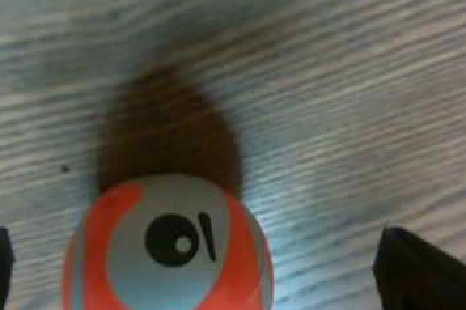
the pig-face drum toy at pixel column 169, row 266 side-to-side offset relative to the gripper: left by 4 mm
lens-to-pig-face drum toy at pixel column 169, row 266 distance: 95 mm
